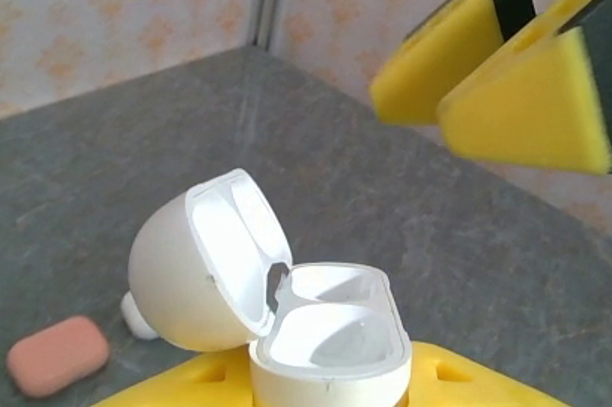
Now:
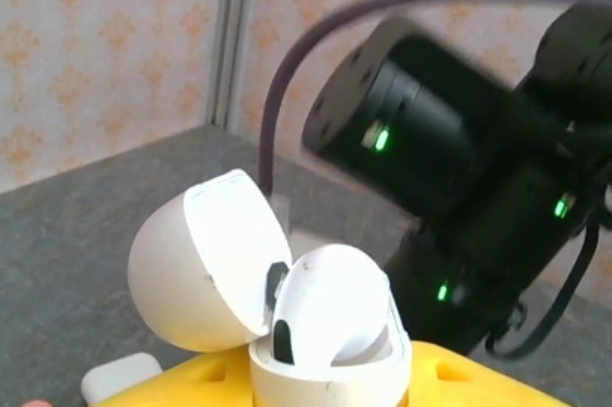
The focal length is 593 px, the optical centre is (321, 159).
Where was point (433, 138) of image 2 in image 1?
moved
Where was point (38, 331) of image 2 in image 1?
[79, 247]
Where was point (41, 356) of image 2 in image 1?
[82, 272]
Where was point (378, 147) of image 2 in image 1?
moved
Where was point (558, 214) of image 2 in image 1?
moved
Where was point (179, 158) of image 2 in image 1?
[220, 78]
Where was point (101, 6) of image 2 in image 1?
out of view
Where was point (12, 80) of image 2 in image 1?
out of view
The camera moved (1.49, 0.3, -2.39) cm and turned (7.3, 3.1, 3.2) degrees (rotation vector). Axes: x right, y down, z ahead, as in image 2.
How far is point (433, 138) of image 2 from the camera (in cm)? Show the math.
In image 1: it moved, so can't triangulate
Estimated depth ≈ 22.5 cm
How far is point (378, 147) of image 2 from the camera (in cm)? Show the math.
In image 1: it moved, so can't triangulate
Estimated depth ≈ 22.3 cm
